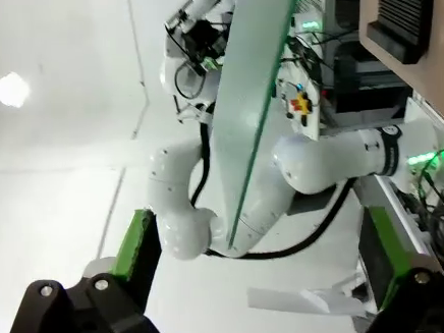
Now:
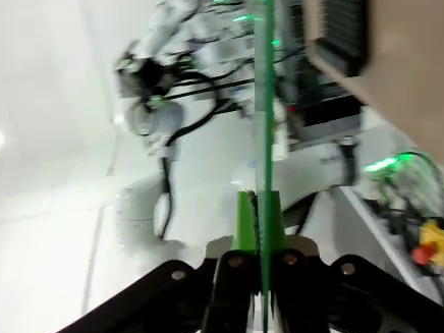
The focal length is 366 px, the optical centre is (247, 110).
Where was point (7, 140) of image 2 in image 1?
[33, 92]
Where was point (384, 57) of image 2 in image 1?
[441, 47]
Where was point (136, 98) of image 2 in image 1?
[184, 59]
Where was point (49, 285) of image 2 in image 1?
[61, 241]
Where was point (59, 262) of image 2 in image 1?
[74, 219]
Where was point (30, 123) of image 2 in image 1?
[60, 79]
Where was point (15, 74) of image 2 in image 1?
[51, 30]
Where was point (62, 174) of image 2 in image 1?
[88, 132]
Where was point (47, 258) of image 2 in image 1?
[63, 213]
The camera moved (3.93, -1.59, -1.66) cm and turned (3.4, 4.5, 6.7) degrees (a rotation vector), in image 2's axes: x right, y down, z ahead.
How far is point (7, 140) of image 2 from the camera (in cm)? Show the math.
Same point in image 1: (33, 92)
Lens distortion: too large to triangulate
Estimated depth ≈ 471.4 cm
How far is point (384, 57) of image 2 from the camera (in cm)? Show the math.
Same point in image 1: (441, 47)
Lens distortion: too large to triangulate
Estimated depth ≈ 57.5 cm
